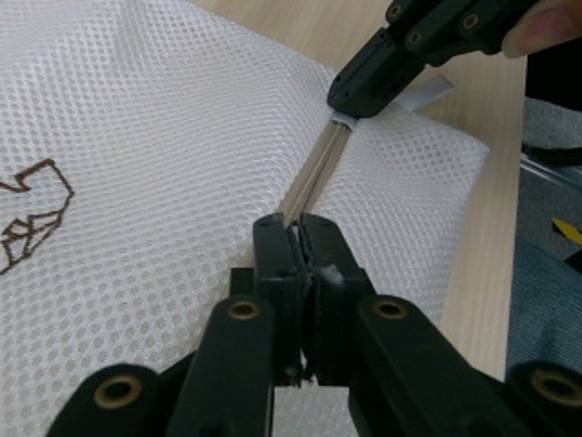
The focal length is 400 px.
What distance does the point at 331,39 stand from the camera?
23.6 centimetres

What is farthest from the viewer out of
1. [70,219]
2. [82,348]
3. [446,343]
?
[70,219]

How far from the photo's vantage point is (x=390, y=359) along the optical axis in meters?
0.06

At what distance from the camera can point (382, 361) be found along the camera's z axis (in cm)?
6.1

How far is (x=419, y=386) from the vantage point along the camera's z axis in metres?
0.05

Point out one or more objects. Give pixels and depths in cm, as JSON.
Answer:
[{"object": "beige zipper", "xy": [321, 172], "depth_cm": 17.9}]

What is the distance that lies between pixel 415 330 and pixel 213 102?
149mm

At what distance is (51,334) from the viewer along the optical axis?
0.12 meters

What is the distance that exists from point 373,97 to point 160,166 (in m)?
0.10

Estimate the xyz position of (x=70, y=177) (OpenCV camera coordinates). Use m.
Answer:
(-0.087, -0.016, 0.148)

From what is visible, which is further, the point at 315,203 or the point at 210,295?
the point at 315,203

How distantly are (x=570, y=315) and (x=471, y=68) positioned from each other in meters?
0.16

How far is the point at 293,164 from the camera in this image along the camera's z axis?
0.18 meters

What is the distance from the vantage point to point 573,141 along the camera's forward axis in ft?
4.58

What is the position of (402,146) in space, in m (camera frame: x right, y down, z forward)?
(0.053, -0.035, 0.194)

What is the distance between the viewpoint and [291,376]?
81mm

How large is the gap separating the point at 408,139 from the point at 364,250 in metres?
0.07

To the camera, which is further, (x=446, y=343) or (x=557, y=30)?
(x=557, y=30)
